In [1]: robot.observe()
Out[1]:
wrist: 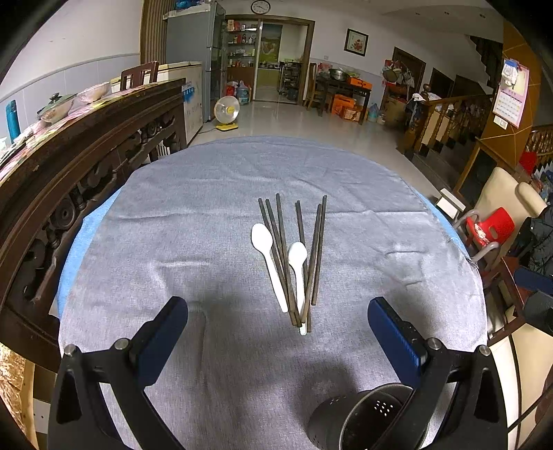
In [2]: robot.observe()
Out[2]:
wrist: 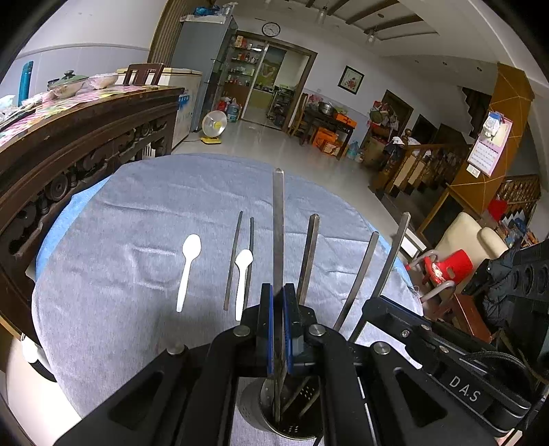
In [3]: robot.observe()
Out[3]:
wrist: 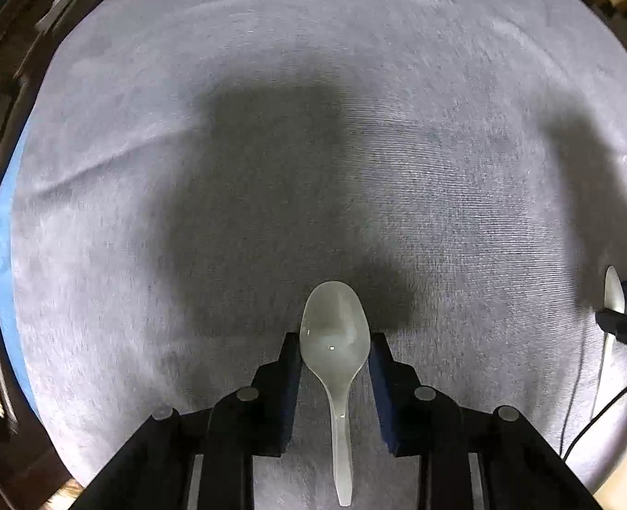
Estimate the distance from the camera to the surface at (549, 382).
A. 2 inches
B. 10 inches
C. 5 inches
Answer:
C. 5 inches
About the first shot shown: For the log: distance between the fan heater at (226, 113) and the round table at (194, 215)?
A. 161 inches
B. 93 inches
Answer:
B. 93 inches
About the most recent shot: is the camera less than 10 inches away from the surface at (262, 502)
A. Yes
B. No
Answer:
A. Yes
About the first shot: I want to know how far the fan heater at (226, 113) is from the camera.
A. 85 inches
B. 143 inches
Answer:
A. 85 inches
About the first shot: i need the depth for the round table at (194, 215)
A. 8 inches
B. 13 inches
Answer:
B. 13 inches
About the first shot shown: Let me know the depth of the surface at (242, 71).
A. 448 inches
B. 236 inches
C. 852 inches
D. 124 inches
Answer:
D. 124 inches
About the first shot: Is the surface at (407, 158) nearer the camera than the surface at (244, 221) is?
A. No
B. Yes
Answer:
A. No
